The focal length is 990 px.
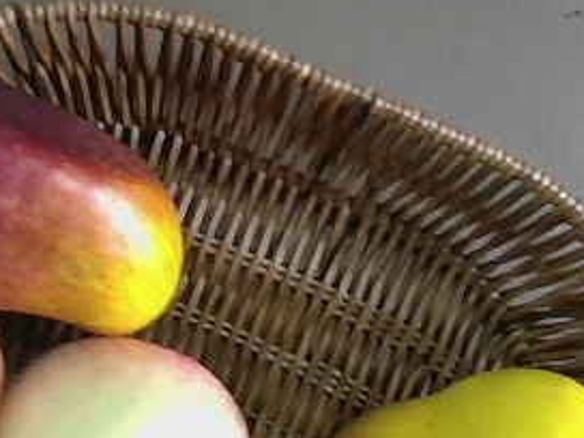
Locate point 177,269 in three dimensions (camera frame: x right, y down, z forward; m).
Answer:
(-0.035, 0.015, 0.301)

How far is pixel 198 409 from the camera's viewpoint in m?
0.281

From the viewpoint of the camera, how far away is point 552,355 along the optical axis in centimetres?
34.2

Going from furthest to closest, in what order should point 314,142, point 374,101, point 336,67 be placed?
point 336,67, point 314,142, point 374,101

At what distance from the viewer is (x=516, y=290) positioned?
0.337m

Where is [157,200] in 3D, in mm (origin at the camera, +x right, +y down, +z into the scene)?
(-39, -5, 290)

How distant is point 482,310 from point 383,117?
86mm

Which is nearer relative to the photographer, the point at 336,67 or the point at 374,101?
the point at 374,101

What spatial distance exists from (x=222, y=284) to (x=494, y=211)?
93 mm

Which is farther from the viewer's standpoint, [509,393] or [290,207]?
[290,207]

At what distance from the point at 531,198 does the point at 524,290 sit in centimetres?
4.0

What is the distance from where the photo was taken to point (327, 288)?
1.103 feet

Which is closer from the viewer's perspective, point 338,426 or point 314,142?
point 314,142

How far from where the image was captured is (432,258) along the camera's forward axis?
0.340 metres

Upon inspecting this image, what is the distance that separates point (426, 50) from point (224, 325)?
117 mm

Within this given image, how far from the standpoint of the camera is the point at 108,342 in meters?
0.294

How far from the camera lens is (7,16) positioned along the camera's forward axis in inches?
11.22

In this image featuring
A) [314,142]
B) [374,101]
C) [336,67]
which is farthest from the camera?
[336,67]

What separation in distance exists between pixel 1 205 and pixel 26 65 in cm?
6.0

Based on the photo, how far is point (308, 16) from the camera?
0.337 meters

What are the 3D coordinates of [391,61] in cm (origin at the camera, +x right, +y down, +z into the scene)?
(3.5, -5.5, 34.1)

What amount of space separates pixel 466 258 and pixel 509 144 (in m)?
0.044

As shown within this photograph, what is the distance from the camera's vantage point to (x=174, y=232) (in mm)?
297
